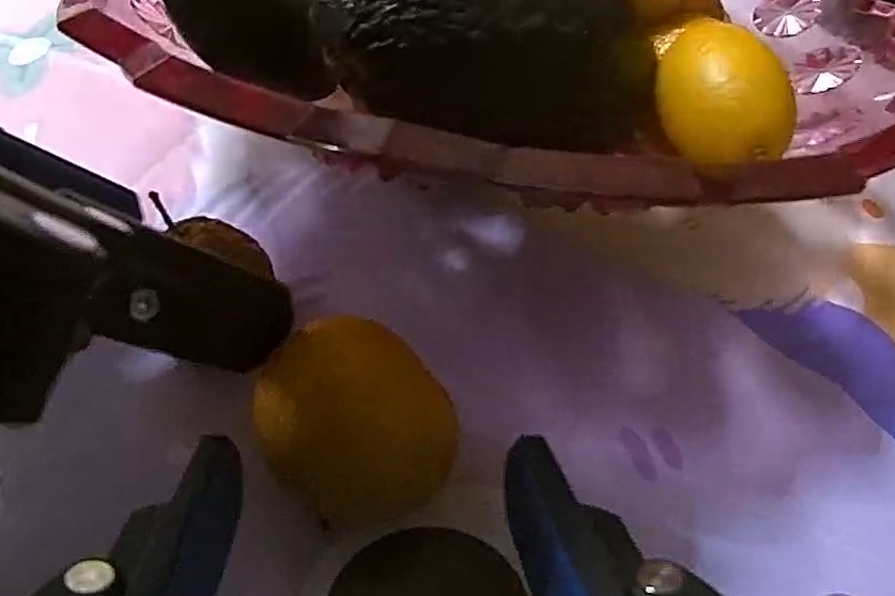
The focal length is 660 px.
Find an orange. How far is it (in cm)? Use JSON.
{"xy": [355, 424], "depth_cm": 10.7}
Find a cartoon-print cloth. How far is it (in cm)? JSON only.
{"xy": [806, 401], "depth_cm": 14.4}
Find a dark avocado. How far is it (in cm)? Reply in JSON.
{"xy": [485, 34], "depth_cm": 11.0}
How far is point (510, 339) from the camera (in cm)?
15.7
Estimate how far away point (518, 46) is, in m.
0.111
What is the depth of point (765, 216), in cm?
18.6
